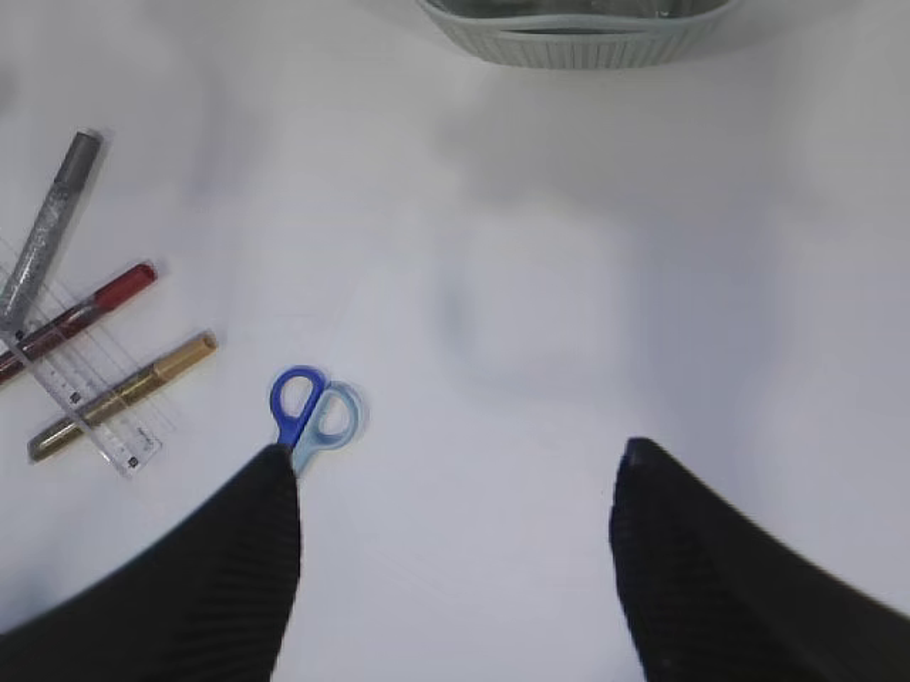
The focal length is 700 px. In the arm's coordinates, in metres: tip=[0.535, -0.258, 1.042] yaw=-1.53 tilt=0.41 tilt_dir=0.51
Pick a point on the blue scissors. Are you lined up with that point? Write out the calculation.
Blue scissors: pixel (313, 411)
Where the gripper would land: (534, 330)
Offset right in the picture ≈ -0.119 m
Offset up in the picture ≈ -0.044 m
Picture right, in the arm's axes = (cos(yaw), sin(yaw)) = (cos(-1.53), sin(-1.53)) = (0.041, -0.999)
Picture up, in the arm's axes = (-sin(yaw), cos(yaw)) = (0.999, 0.041)
Move = offset right × picture right + offset up × picture up = -0.119 × (0.041, -0.999) + (-0.044) × (0.999, 0.041) = (-0.049, 0.117) m
Goal = tip + move = (0.535, -0.258) + (-0.049, 0.117) = (0.486, -0.141) m
Distance to move = √((-0.049)² + 0.117²) = 0.127 m
Lined up (within 0.02 m)? 0.127 ≥ 0.02, so no
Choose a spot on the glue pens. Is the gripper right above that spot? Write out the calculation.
Glue pens: pixel (125, 397)
Where the gripper would land: (534, 330)
Offset right in the picture ≈ -0.229 m
Offset up in the picture ≈ -0.039 m
Picture right, in the arm's axes = (cos(yaw), sin(yaw)) = (cos(-1.53), sin(-1.53)) = (0.041, -0.999)
Picture up, in the arm's axes = (-sin(yaw), cos(yaw)) = (0.999, 0.041)
Move = offset right × picture right + offset up × picture up = -0.229 × (0.041, -0.999) + (-0.039) × (0.999, 0.041) = (-0.048, 0.227) m
Goal = tip + move = (0.535, -0.258) + (-0.048, 0.227) = (0.487, -0.031) m
Distance to move = √((-0.048)² + 0.227²) = 0.232 m
Lined up (within 0.02 m)? 0.232 ≥ 0.02, so no
